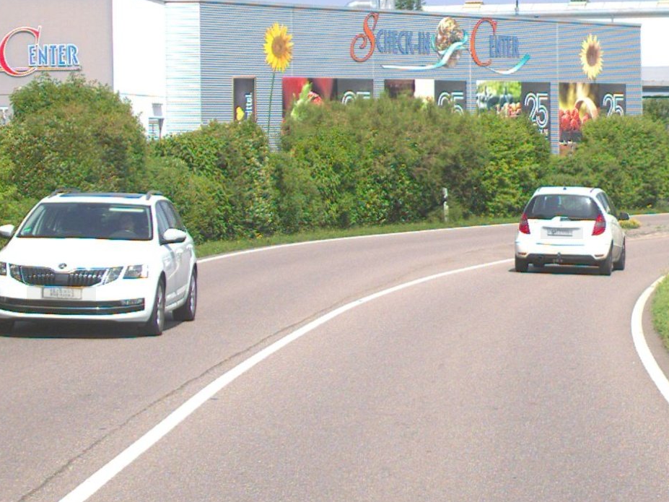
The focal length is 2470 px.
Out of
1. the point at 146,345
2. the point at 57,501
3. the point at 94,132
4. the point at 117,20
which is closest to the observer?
the point at 57,501

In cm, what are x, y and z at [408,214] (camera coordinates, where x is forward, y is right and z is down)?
(6595, 199, -96)

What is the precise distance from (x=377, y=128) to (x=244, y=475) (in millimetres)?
50935

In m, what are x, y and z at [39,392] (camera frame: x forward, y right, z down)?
(18.82, -2.23, 1.06)

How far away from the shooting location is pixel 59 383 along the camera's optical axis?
19561 mm

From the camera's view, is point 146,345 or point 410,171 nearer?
point 146,345

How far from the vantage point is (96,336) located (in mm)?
25117

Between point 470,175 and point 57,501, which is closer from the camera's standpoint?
point 57,501

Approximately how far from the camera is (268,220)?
5508 cm

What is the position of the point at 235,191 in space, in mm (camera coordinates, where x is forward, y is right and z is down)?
(52849, -2111, -1259)

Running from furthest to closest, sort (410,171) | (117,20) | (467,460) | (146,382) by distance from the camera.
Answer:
1. (117,20)
2. (410,171)
3. (146,382)
4. (467,460)

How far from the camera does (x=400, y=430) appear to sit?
16.1 metres

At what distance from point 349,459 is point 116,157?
28286mm

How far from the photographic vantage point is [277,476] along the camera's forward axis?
13.6m

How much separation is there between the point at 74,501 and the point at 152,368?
892cm

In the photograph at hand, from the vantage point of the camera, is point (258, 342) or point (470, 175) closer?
point (258, 342)

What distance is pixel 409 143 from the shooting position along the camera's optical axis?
65393mm

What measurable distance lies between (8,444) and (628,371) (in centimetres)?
774

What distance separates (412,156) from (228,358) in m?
43.2

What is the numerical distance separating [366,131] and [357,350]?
130 feet

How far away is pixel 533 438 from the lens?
619 inches

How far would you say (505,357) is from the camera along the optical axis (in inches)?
902

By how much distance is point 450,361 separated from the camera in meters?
22.5
